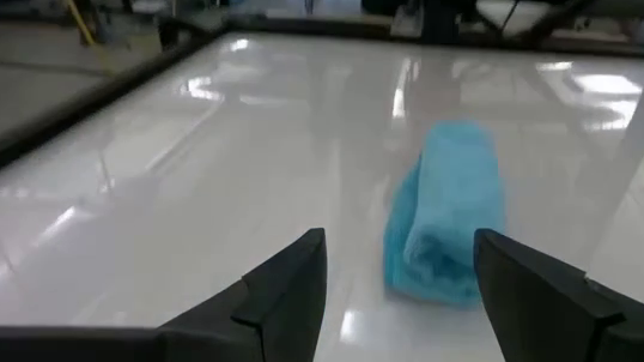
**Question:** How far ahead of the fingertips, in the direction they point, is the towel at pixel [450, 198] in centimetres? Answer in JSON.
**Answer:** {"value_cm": 12.0}

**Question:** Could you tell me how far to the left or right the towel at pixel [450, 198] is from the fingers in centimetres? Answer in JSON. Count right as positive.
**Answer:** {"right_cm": 3.9}

